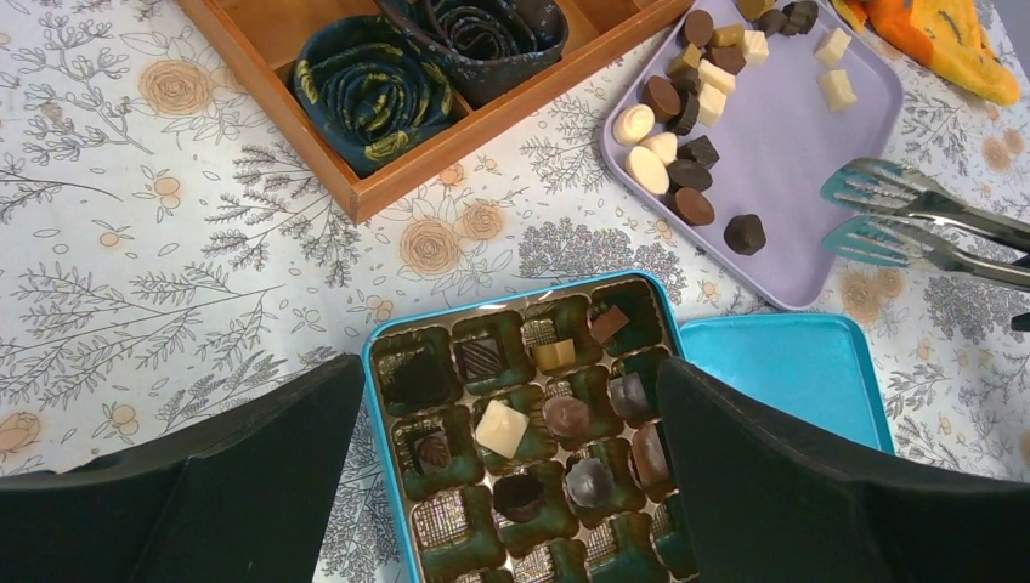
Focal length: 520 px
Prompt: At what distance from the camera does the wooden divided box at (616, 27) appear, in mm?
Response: roughly 367 millimeters

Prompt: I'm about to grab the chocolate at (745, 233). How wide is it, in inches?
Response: roughly 1.2 inches

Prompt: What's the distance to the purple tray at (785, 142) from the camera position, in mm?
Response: roughly 455 millimeters

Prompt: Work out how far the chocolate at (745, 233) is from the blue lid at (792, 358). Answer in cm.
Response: roughly 10.4 centimeters

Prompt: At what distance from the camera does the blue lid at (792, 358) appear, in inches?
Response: roughly 15.8 inches

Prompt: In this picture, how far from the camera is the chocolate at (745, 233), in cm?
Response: roughly 39.9 centimeters

